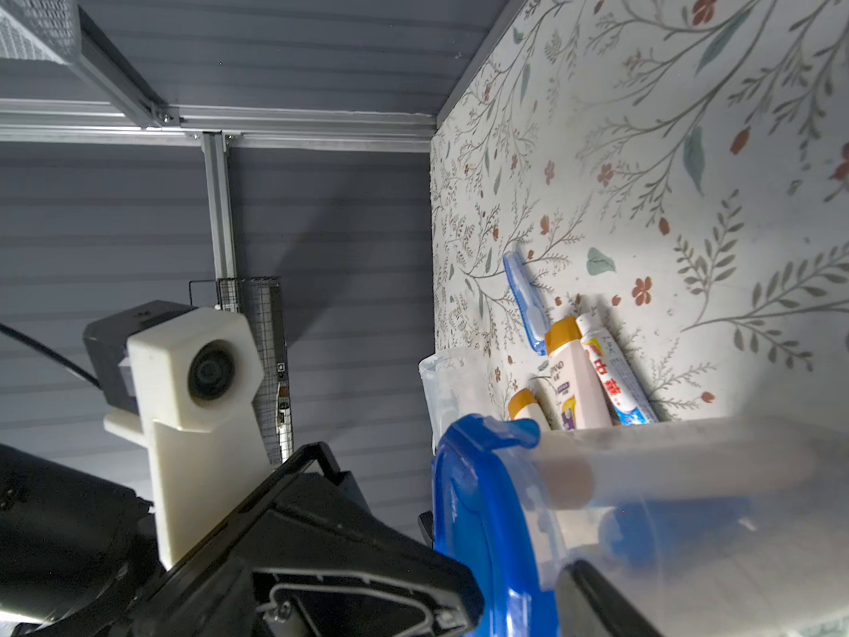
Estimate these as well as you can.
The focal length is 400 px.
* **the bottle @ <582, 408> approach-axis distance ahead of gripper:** 167 millimetres.
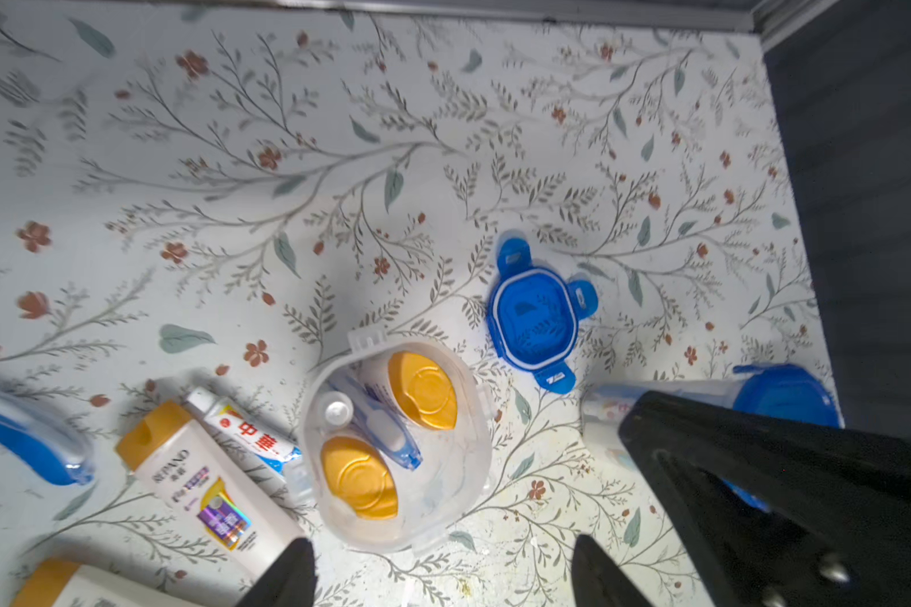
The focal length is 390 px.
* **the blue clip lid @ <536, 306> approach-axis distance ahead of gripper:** 250 millimetres.
